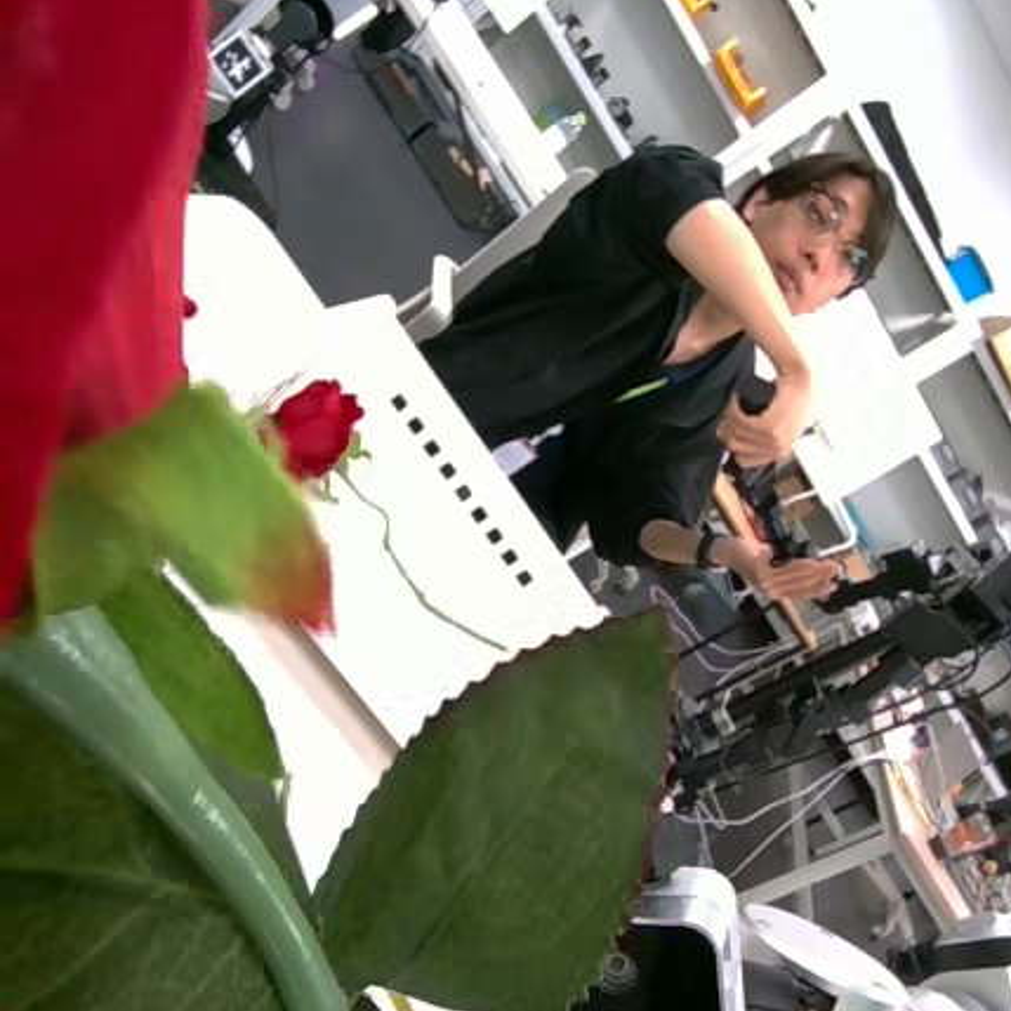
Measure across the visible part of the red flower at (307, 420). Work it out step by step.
True size ≈ 6.0 cm
Endpoints: (286, 399), (342, 456)
Size in the image = √((342 - 286)² + (456 - 399)²) = 80 px
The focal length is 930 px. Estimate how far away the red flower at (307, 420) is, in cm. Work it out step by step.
Distance from the camera = focal length × true size / size in the image = 930 × 6.0 / 80 = 69.8 cm
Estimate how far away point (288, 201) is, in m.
3.16
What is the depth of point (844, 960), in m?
0.32
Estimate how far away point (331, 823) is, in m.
0.60
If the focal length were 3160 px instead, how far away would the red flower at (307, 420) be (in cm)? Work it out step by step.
Distance from the camera = focal length × true size / size in the image = 3160 × 6.0 / 80 = 237.0 cm
